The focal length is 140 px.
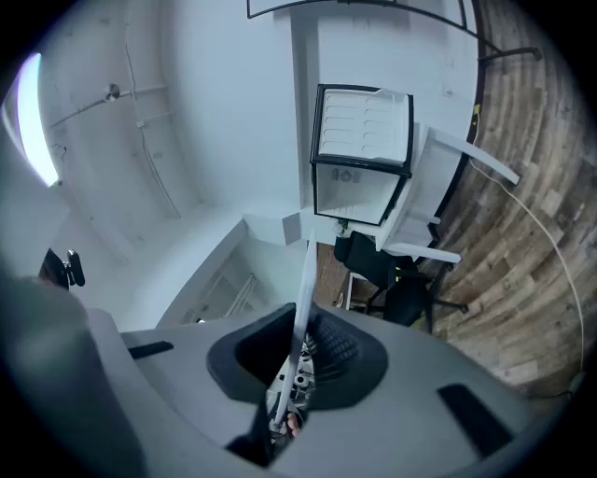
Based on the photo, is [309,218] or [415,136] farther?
[309,218]

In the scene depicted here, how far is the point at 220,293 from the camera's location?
8.712 feet

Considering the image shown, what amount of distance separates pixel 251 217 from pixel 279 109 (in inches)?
42.35

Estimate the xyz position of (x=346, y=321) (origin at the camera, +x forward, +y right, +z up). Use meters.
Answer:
(0.074, 0.028, -0.051)

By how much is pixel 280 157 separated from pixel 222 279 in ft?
8.67

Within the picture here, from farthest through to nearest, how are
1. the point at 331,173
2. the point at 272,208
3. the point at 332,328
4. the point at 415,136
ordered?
the point at 272,208 > the point at 331,173 > the point at 415,136 > the point at 332,328

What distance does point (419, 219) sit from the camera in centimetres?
113.3

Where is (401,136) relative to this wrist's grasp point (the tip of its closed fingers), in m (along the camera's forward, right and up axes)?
(0.338, 0.445, 0.480)

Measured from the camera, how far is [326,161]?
573 millimetres

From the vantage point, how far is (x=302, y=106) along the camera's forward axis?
82.8cm

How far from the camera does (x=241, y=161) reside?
1.23 metres

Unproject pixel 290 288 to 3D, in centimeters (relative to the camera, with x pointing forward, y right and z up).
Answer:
(295.4, -18.3, -114.0)

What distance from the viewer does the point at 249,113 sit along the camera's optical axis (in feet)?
2.91

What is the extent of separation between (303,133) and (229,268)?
110.96 inches

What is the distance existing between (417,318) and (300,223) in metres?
1.32

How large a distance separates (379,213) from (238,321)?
0.91 metres

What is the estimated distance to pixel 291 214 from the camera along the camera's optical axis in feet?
4.57

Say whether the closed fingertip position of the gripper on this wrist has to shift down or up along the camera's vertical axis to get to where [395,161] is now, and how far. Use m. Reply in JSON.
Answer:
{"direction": "up", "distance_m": 0.360}

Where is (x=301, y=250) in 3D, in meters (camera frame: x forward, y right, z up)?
(1.919, 0.038, -0.192)

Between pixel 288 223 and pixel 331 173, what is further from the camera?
pixel 288 223

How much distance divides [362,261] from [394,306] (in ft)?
1.62

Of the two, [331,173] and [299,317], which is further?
[331,173]

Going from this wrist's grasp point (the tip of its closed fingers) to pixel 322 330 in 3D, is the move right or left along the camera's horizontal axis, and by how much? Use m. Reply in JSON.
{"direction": "right", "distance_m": 0.022}

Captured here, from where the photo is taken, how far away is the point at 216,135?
109.1 centimetres

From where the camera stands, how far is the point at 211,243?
1306 millimetres

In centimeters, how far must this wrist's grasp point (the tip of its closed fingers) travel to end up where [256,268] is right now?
292.9

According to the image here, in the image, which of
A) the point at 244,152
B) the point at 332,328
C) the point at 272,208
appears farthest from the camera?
the point at 272,208
